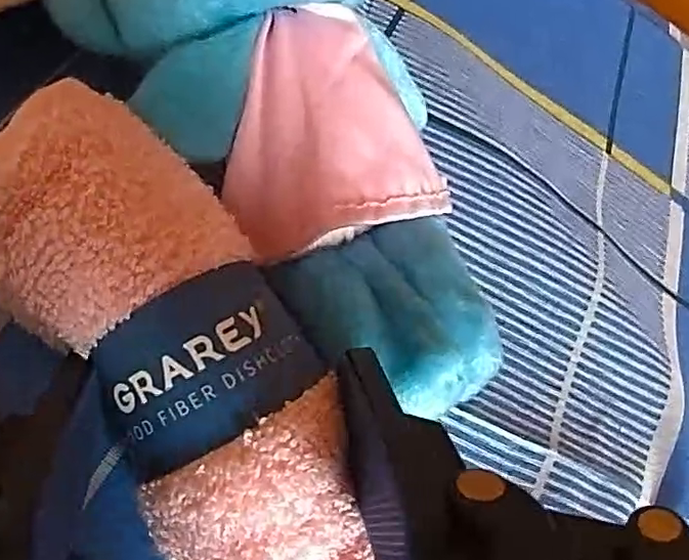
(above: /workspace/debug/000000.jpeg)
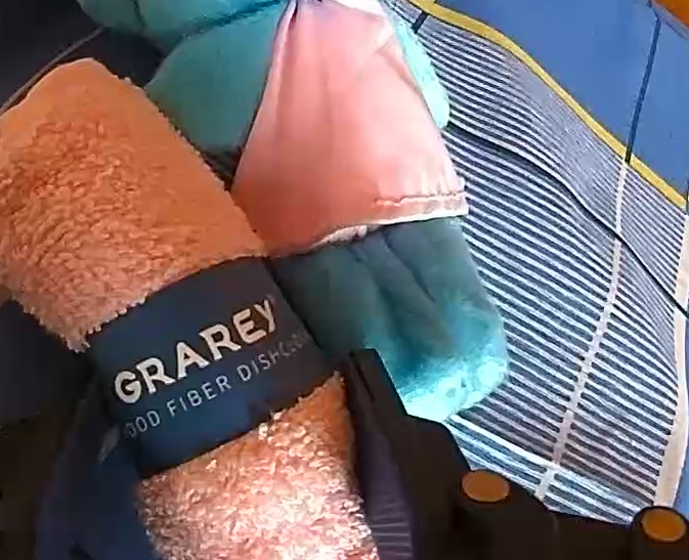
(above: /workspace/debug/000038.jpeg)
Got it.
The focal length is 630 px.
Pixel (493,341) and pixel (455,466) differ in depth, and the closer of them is pixel (455,466).
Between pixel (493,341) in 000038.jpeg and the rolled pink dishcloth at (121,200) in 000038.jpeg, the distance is 8 cm.
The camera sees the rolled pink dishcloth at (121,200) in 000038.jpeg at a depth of 10 cm.
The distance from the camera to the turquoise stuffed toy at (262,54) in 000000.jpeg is 13 cm.
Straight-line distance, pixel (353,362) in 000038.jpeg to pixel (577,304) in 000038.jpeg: 10 cm.
